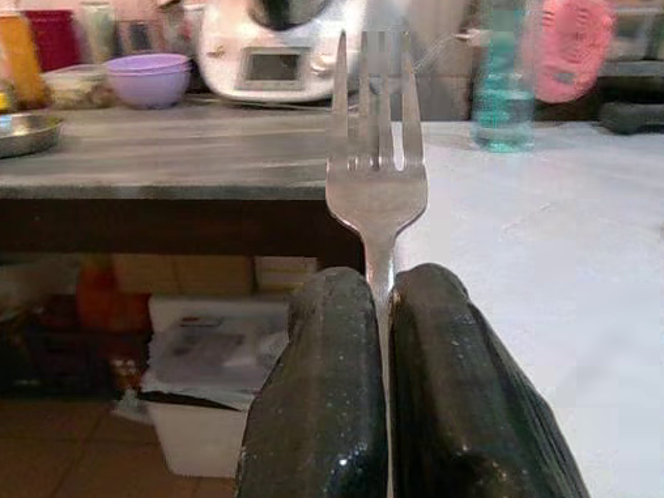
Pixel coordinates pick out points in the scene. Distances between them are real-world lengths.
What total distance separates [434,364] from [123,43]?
105.6 centimetres

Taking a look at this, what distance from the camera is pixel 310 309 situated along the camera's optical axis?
8.2cm

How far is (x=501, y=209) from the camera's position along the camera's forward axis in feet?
1.471

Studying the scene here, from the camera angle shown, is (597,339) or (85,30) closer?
(597,339)

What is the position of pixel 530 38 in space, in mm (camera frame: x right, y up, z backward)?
(213, 226, -575)

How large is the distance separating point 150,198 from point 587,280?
0.405m

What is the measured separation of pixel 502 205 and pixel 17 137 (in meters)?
0.547

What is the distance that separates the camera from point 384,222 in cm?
12.1

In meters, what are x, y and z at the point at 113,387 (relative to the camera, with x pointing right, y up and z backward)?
(-0.513, -0.324, -1.235)

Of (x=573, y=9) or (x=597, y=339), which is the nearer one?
(x=597, y=339)

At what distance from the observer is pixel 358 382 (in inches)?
2.52

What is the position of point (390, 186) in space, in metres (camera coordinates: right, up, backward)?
(0.014, 0.015, -0.128)

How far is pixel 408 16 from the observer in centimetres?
107.6

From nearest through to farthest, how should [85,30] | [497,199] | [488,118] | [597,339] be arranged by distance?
[597,339] → [497,199] → [488,118] → [85,30]

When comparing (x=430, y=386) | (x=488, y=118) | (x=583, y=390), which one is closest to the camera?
(x=430, y=386)

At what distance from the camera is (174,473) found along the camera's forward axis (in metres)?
1.038

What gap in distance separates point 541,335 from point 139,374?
111.9 centimetres

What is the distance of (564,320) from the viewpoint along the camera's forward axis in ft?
0.938

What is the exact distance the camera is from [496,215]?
439mm

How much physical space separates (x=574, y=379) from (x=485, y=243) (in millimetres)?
158

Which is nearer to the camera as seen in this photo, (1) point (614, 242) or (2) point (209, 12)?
(1) point (614, 242)

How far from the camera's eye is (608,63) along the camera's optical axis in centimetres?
74.9

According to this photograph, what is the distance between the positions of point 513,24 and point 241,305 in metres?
0.722
